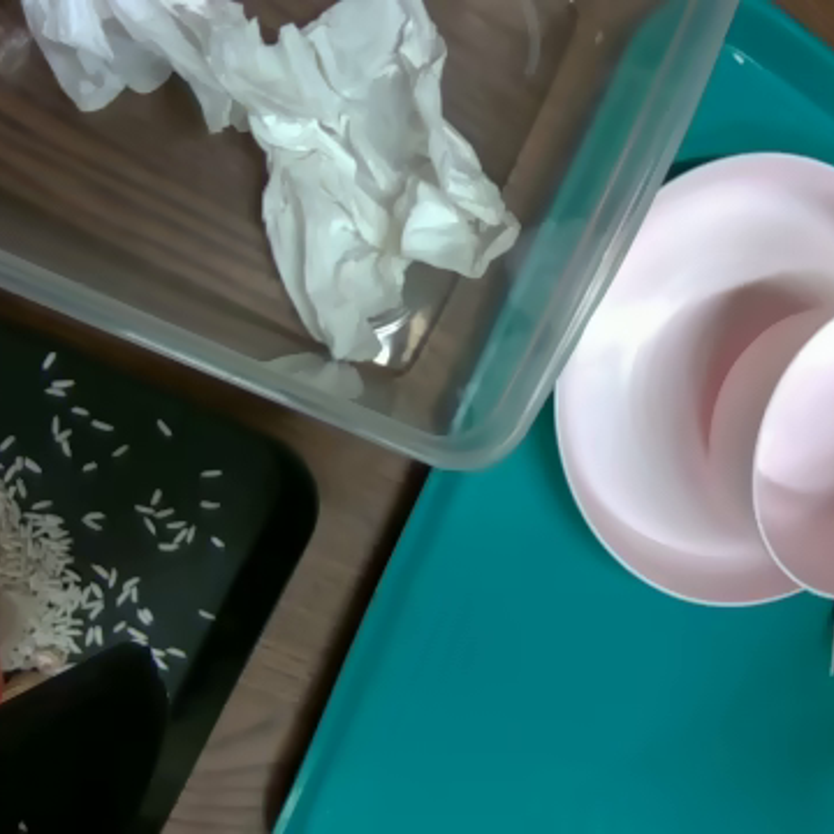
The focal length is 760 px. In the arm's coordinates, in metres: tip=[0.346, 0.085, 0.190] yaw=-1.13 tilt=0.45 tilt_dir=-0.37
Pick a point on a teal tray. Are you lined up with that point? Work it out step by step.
Teal tray: at (559, 703)
Going straight down, the gripper lands at: (346, 431)
Error right in the picture: about 0.087 m
Error up in the picture: about -0.124 m
Picture right, in the arm's axes = (cos(yaw), sin(yaw)) = (cos(-1.13), sin(-1.13)) = (0.427, -0.904)
Picture up, in the arm's axes = (-sin(yaw), cos(yaw)) = (0.904, 0.427)
Move = error right * picture right + error up * picture up = 0.087 * (0.427, -0.904) + (-0.124) * (0.904, 0.427) = (-0.075, -0.132) m
New position = tip + move = (0.346, 0.085) + (-0.075, -0.132) = (0.271, -0.047) m
Length of the move = sqrt((-0.075)^2 + (-0.132)^2) = 0.152 m
Lined up (within 0.02 m)? 0.152 >= 0.02, so no
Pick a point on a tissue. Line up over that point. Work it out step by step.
Tissue: at (385, 200)
Going straight down, the gripper lands at: (346, 431)
Error right in the picture: about 0.013 m
Error up in the picture: about 0.082 m
Picture right, in the arm's axes = (cos(yaw), sin(yaw)) = (cos(-1.13), sin(-1.13)) = (0.427, -0.904)
Picture up, in the arm's axes = (-sin(yaw), cos(yaw)) = (0.904, 0.427)
Move = error right * picture right + error up * picture up = 0.013 * (0.427, -0.904) + 0.082 * (0.904, 0.427) = (0.080, 0.023) m
New position = tip + move = (0.346, 0.085) + (0.080, 0.023) = (0.426, 0.108) m
Length of the move = sqrt(0.080^2 + 0.023^2) = 0.083 m
Lined up before the move (within 0.02 m)? 0.083 >= 0.02, so no
